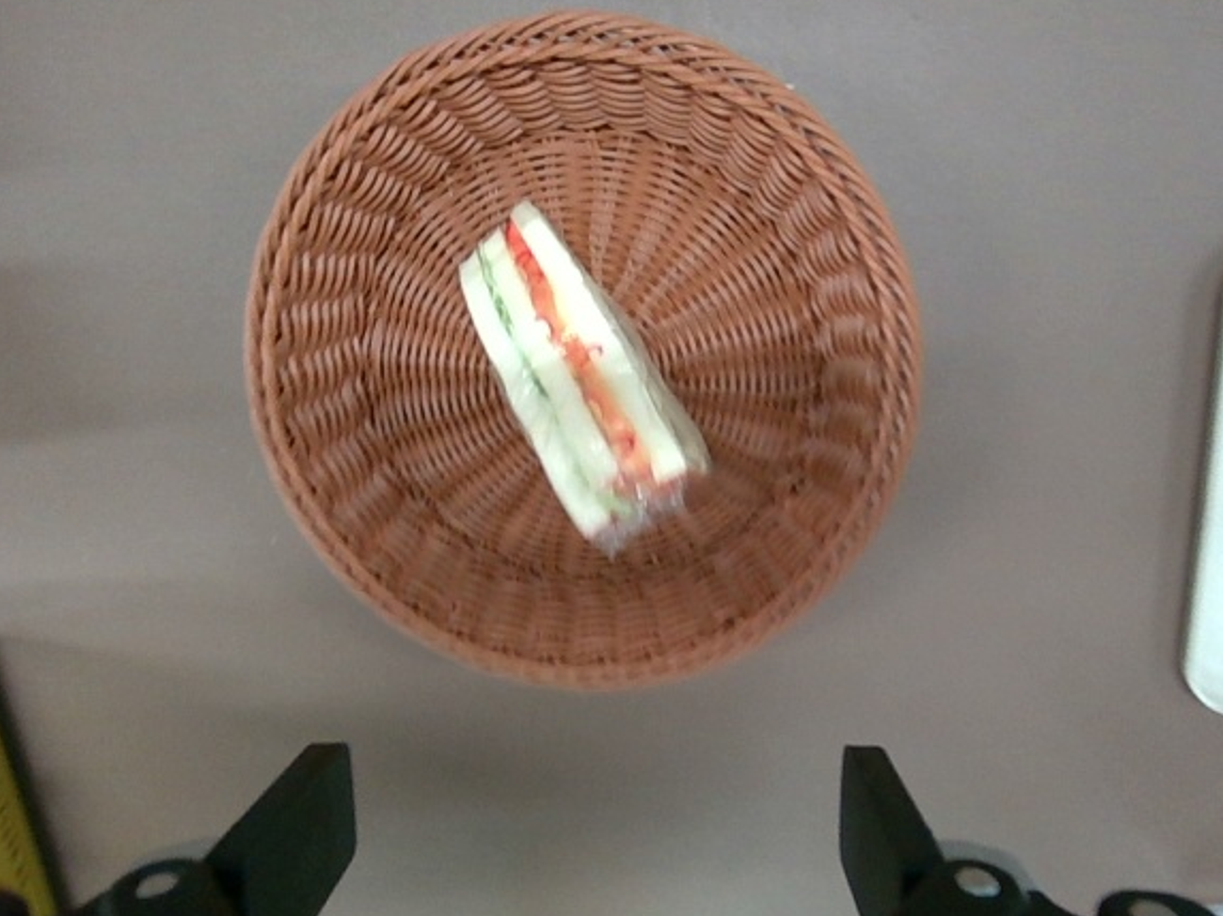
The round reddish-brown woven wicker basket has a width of 286mm.
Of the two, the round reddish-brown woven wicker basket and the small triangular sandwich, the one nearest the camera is the small triangular sandwich.
